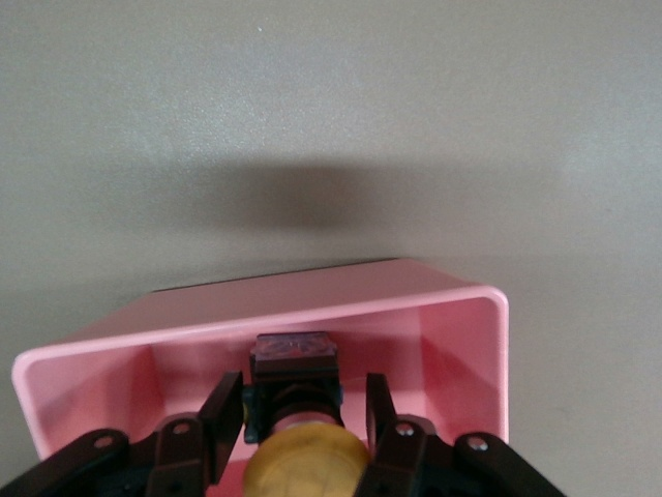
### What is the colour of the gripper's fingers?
The gripper's fingers are black.

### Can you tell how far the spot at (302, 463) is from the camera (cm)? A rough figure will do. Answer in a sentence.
The depth of the spot at (302, 463) is 11cm.

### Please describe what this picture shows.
A black gripper and a round yellowish object are seen at an open pink container, with a dark object partly visible behind the round one, all against a plain grey surface.

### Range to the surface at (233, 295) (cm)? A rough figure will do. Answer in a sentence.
Seen from the camera, the surface at (233, 295) lies at a depth of 15cm.

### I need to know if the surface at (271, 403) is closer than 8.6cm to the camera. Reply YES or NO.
NO

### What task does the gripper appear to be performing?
Handling an object at a container

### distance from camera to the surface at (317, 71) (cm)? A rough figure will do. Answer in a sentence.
The camera sees the surface at (317, 71) at a depth of 17cm.

